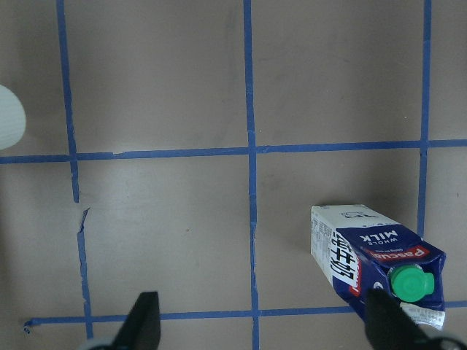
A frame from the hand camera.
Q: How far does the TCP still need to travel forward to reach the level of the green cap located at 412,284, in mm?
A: 125
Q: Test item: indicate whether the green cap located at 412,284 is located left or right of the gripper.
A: right
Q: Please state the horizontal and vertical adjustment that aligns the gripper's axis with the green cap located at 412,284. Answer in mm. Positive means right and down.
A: 139, 50
